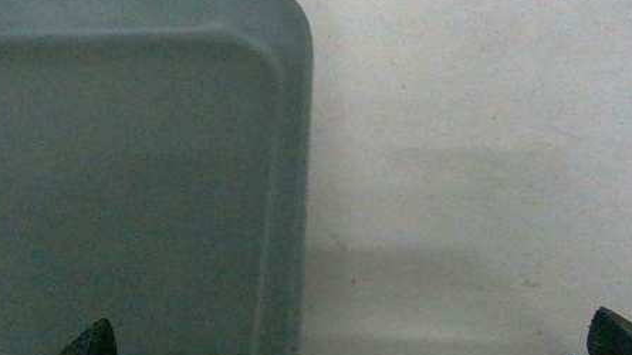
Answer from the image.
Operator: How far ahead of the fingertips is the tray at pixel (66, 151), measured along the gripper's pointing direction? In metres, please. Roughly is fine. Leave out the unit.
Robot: 0.05
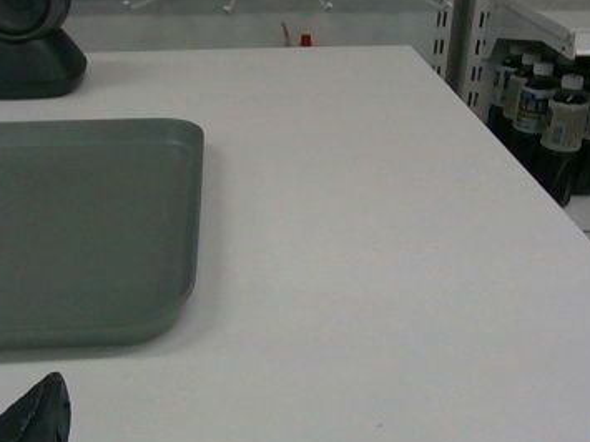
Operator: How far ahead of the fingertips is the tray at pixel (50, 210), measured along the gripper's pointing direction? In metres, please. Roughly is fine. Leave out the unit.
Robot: 0.29
